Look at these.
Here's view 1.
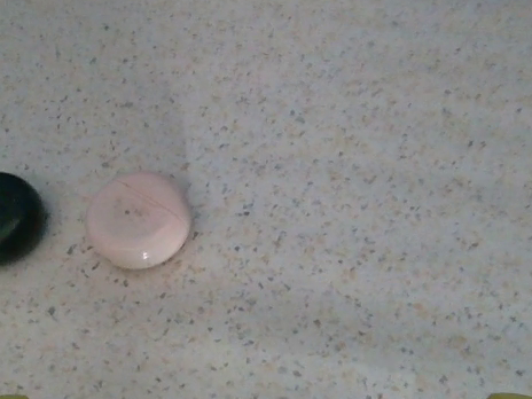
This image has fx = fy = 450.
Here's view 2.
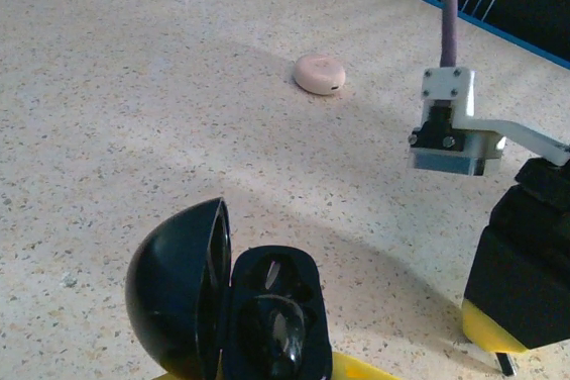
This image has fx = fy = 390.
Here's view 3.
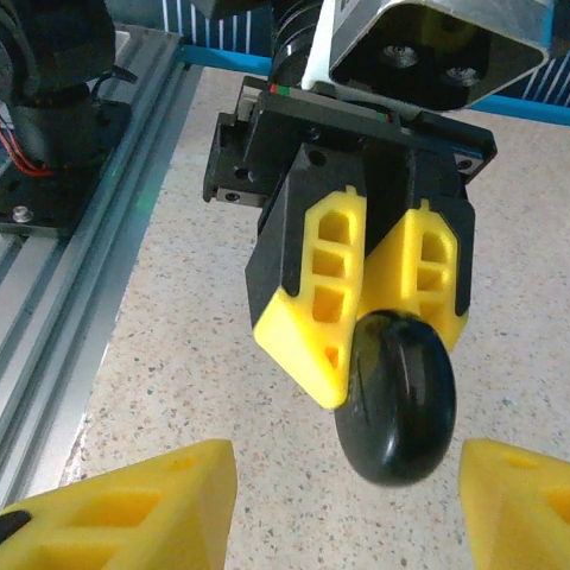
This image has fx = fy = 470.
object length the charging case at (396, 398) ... 45 millimeters
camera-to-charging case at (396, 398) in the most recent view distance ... 118 millimeters
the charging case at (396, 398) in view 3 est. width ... 29 millimeters
